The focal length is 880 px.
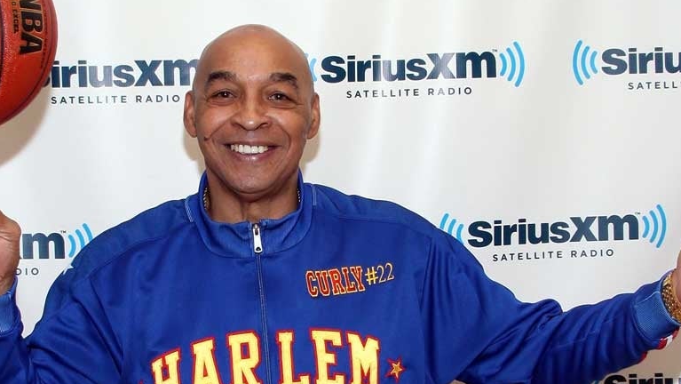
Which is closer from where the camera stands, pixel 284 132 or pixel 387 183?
pixel 284 132

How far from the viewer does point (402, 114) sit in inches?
83.8

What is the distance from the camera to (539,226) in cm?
217

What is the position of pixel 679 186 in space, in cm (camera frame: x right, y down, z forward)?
(81, -1, 218)

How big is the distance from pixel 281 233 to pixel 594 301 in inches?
36.4

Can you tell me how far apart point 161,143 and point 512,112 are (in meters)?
0.84

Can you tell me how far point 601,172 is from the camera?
2.17 meters

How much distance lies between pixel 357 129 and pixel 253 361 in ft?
2.47

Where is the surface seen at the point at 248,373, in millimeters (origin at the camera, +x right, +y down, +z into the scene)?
(-164, 323, 1550)

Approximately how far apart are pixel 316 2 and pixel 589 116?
0.71 metres

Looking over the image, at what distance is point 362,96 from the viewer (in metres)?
2.12

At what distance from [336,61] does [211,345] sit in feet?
2.73

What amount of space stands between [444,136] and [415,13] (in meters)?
0.30

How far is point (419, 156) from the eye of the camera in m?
2.14

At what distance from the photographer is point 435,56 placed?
2.13 meters

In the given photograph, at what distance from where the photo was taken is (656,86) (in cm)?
218

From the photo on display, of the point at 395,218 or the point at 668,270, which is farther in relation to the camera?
the point at 668,270

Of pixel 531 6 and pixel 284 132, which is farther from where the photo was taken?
pixel 531 6

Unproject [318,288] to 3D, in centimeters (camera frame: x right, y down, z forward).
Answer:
(-4, 18, 161)

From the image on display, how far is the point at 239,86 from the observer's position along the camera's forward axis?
1613 mm

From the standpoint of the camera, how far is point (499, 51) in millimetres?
2136
